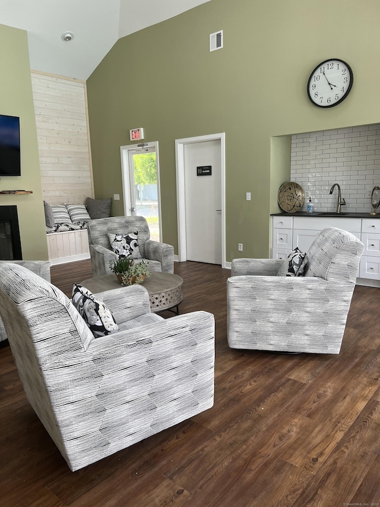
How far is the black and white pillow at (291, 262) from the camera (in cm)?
304.5
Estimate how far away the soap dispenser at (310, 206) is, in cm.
535.2
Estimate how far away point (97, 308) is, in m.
1.93
